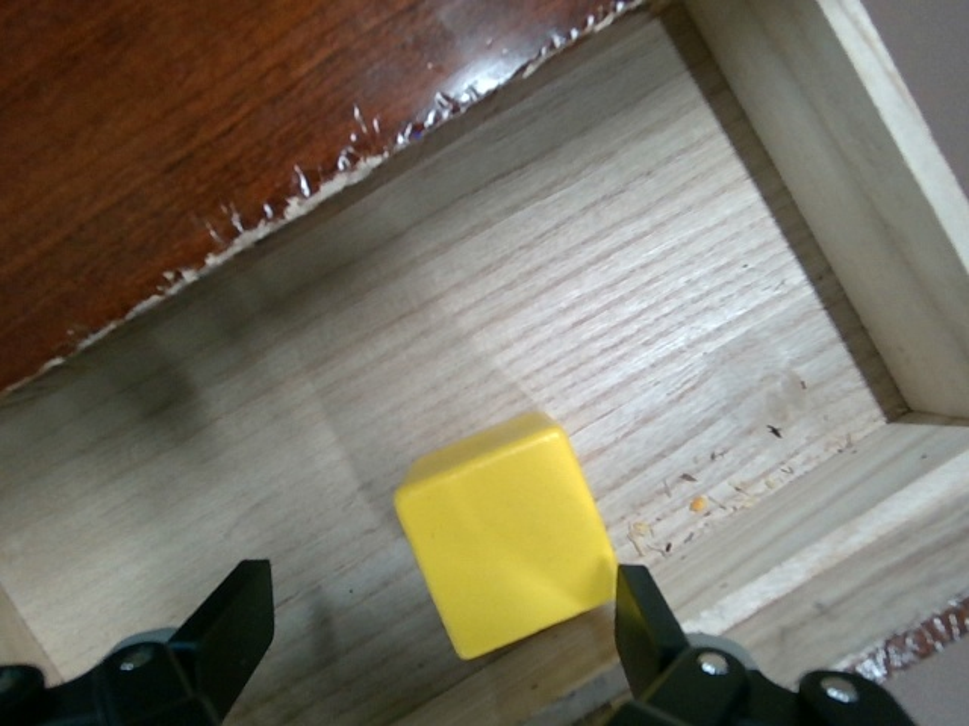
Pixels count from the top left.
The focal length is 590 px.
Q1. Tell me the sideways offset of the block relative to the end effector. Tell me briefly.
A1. Estimate: 1.3 centimetres right.

